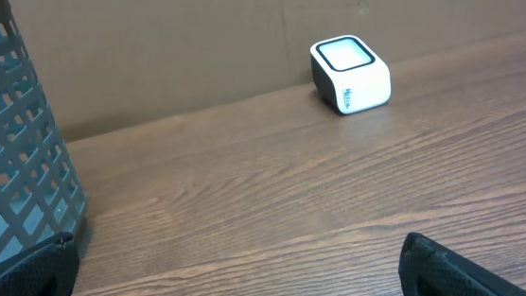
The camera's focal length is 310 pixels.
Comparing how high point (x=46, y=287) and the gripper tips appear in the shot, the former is lower.
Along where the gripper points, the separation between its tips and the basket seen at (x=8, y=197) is 11 centimeters.
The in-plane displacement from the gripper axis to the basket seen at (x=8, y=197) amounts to 17 centimeters to the left and 6 centimeters down.
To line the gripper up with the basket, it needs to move 17 centimeters to the left.
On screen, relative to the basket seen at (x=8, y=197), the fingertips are lower.
